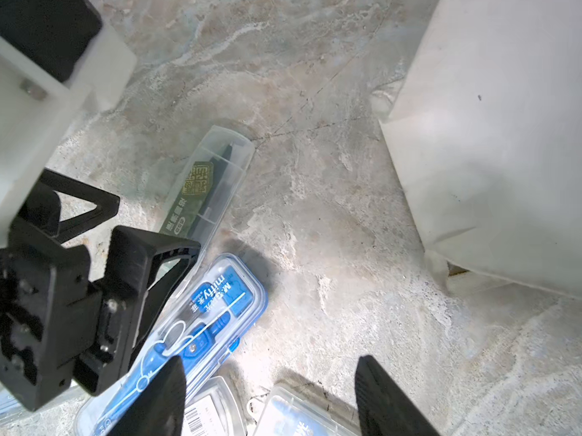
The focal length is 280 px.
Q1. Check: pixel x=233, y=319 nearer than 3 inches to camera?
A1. Nope.

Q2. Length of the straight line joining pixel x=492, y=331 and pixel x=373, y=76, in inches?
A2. 7.4 inches.

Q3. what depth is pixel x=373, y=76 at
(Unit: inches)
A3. 9.1 inches.

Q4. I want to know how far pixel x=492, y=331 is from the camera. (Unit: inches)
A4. 7.9 inches.

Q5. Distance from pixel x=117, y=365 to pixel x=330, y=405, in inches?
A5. 5.5 inches.

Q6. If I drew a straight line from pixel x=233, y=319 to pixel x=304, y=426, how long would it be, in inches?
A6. 3.0 inches.

